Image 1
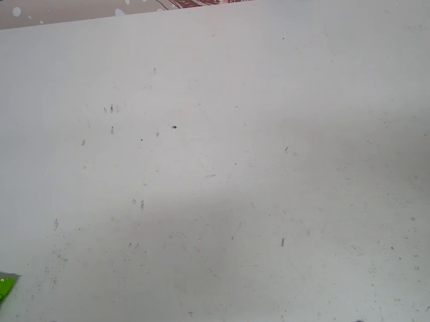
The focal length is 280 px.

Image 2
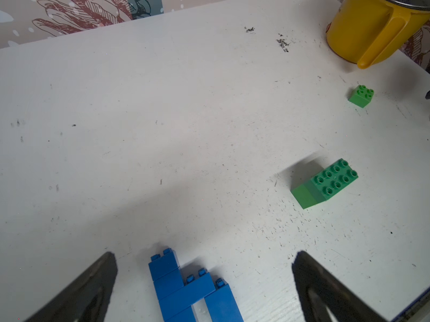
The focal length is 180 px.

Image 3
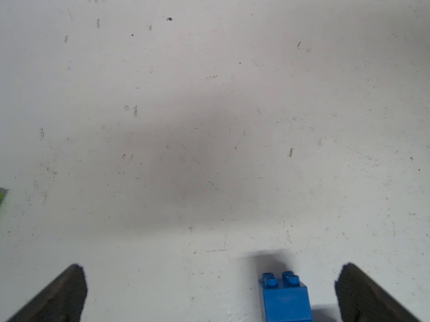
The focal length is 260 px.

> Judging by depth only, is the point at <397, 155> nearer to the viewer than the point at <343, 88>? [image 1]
Yes.
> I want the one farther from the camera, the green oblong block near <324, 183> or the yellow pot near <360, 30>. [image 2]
The yellow pot, it's more distant.
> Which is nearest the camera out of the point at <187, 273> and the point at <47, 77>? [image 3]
That's the point at <187, 273>.
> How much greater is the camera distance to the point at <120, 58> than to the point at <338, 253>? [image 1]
Approximately 17.2 cm.
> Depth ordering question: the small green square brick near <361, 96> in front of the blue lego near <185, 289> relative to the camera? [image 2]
No.
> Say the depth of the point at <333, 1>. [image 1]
Depth: 51.4 cm.
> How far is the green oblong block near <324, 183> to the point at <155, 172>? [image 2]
My estimate is 24.9 cm.
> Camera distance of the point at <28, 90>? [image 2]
It's 33.1 cm away.
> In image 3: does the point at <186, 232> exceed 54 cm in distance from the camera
No.
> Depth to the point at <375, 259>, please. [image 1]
The depth is 28.3 cm.
